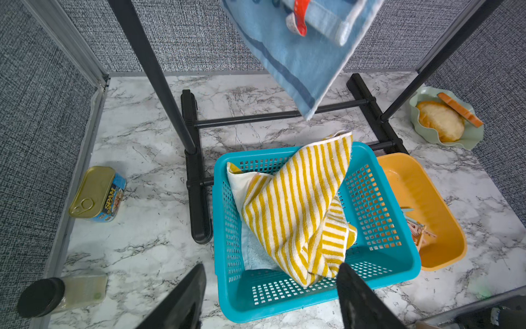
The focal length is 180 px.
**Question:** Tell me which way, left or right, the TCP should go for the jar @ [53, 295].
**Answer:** Left.

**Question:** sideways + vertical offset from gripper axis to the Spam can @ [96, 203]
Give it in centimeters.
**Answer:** 32.0 centimeters to the left and 12.1 centimeters down.

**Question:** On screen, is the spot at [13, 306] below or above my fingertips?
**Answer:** Below.

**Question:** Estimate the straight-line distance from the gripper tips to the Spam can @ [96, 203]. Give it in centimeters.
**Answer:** About 40.2 centimeters.

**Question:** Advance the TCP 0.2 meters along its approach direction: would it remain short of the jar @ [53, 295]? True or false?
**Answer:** False.

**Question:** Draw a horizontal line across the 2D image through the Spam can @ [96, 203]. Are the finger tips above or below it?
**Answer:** Below.

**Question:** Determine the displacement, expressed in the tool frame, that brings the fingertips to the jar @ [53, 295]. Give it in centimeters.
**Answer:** 27.3 centimeters to the left, 15.2 centimeters down and 7.7 centimeters forward.

